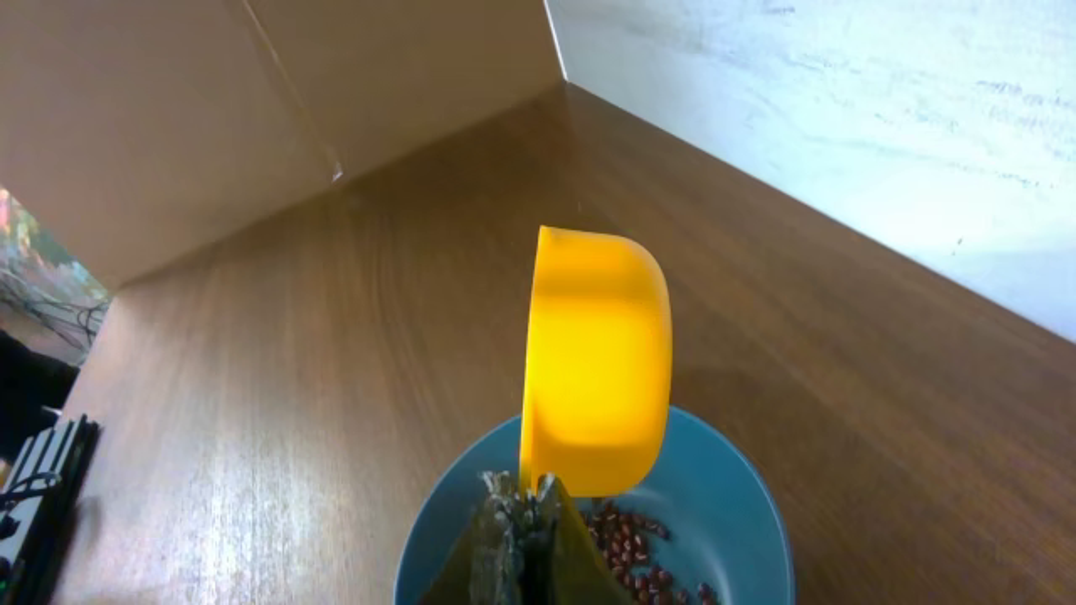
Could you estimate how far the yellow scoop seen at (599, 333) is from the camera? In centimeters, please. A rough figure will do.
11

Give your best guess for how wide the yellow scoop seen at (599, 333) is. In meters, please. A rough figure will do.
0.03

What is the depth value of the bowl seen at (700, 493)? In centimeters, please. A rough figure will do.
27

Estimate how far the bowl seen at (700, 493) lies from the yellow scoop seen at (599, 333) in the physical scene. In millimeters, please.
198

